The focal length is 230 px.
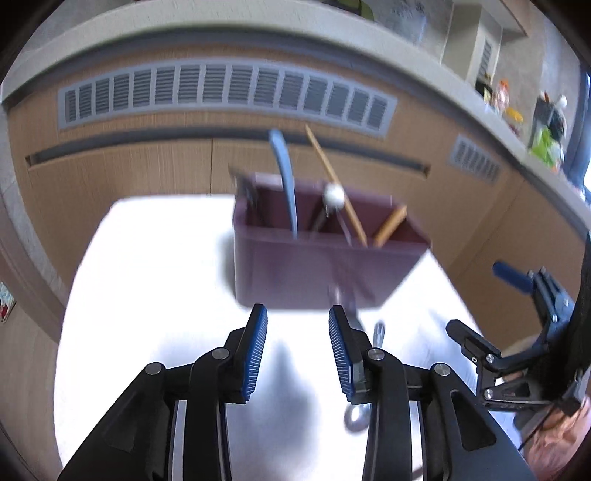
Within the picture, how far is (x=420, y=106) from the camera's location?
1.023ft

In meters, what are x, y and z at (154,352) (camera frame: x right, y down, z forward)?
(-0.130, 0.093, 0.164)

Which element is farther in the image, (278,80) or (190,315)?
(278,80)

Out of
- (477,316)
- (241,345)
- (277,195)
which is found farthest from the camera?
(477,316)

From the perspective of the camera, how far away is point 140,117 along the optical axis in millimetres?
236

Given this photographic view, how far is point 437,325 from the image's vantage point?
0.840 ft

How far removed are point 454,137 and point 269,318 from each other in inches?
20.15

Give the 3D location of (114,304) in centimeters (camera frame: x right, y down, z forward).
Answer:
(-19.4, 5.7, 18.0)

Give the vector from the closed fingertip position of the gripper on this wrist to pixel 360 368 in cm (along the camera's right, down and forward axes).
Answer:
(2.3, 0.7, -5.9)

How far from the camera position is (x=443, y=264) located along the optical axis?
730 millimetres

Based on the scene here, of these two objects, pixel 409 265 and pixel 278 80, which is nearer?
pixel 409 265

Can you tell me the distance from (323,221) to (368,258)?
0.208 feet

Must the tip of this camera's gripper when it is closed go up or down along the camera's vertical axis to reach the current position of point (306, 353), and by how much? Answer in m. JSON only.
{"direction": "down", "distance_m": 0.064}

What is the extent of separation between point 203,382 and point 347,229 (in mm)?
202

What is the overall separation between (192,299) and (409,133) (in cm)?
44.1

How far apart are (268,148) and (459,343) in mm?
352

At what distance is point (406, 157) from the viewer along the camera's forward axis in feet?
1.280

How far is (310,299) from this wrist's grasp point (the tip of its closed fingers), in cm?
9.0

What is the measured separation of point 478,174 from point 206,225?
2.182ft

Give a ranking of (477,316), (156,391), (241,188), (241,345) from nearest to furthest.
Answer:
(156,391), (241,345), (241,188), (477,316)

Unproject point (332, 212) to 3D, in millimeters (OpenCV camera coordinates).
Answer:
(35, -37, 218)

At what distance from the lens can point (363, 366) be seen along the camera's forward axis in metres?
0.074

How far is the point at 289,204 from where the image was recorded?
0.185 metres

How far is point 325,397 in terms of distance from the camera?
0.566 feet

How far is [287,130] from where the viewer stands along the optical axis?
317mm

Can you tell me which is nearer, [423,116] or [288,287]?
[288,287]

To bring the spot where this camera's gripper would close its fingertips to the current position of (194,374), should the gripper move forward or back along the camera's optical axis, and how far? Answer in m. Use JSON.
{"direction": "back", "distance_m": 0.067}
